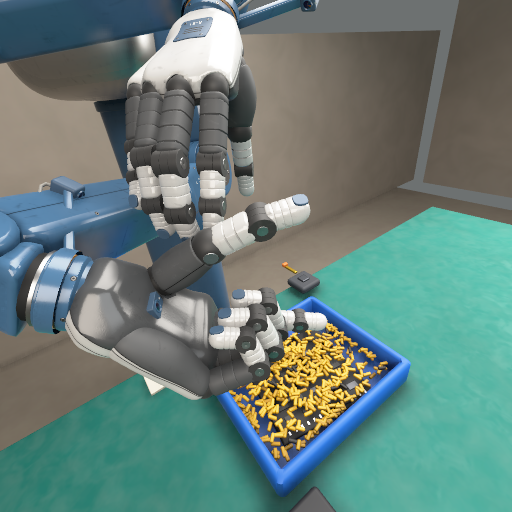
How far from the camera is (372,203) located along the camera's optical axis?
3.28 metres

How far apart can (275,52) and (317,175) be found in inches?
42.44

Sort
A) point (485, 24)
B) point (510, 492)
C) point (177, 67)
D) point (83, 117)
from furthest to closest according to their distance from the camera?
1. point (485, 24)
2. point (83, 117)
3. point (510, 492)
4. point (177, 67)

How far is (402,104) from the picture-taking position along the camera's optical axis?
10.136ft

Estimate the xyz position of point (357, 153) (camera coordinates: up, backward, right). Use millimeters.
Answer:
(1069, -2951, 1059)

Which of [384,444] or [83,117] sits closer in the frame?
[384,444]

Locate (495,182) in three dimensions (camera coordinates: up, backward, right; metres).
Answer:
(0.799, -3.076, 2.604)

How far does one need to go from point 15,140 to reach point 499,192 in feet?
13.77

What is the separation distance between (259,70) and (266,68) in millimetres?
64

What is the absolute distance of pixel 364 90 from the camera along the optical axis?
2.67 metres

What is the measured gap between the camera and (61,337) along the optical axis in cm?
188.0

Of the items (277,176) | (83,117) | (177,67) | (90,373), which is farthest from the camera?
(277,176)

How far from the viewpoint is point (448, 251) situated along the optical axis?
1.03 meters

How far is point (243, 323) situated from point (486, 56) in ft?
12.90

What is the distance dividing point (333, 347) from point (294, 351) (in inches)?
3.72

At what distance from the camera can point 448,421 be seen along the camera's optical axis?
1.778ft

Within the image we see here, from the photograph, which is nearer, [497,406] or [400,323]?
[497,406]

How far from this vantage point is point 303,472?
0.47 meters

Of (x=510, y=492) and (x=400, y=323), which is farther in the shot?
(x=400, y=323)

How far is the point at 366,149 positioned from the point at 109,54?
9.679 feet

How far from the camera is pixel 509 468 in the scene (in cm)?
47.1

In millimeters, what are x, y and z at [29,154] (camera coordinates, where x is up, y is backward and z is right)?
(520, -1450, -1161)

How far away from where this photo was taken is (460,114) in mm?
3100
